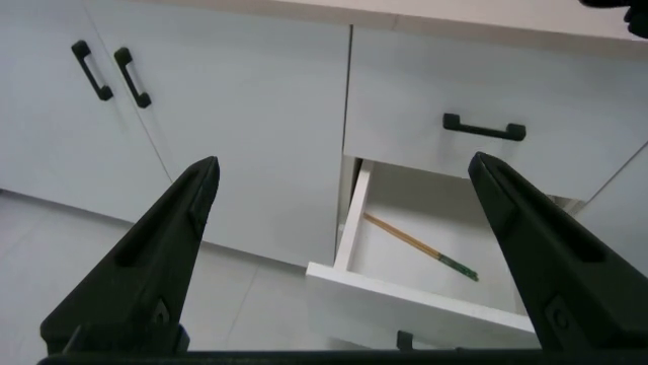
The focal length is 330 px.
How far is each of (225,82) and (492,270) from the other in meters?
0.574

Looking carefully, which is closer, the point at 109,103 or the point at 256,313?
the point at 109,103

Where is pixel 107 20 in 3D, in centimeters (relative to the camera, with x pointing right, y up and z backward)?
(-31.6, 24.5, -48.6)

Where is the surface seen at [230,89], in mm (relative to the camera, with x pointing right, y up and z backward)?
(-143, 151, -516)

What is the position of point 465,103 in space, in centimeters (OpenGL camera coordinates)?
(19.0, 10.9, -43.6)

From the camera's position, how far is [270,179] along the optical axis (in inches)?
25.45

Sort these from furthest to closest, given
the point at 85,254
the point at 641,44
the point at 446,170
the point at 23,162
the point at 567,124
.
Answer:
1. the point at 85,254
2. the point at 23,162
3. the point at 446,170
4. the point at 567,124
5. the point at 641,44

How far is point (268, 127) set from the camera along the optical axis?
551 millimetres

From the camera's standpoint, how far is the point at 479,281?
0.600m

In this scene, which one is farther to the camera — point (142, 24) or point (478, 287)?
point (478, 287)

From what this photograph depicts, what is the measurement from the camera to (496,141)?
46.4 cm

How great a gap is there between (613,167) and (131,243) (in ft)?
1.899

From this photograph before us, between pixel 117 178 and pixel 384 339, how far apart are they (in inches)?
27.71

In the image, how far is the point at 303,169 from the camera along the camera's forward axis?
602 mm

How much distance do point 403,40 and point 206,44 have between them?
0.274m

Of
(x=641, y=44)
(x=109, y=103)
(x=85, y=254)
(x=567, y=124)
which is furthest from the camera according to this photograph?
(x=85, y=254)

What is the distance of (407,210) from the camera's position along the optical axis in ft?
2.282

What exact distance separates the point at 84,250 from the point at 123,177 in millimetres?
411

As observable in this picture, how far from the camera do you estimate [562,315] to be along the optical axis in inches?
3.18

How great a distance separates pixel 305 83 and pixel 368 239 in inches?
12.98

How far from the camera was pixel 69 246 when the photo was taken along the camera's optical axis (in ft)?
3.376

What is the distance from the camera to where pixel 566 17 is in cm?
35.5
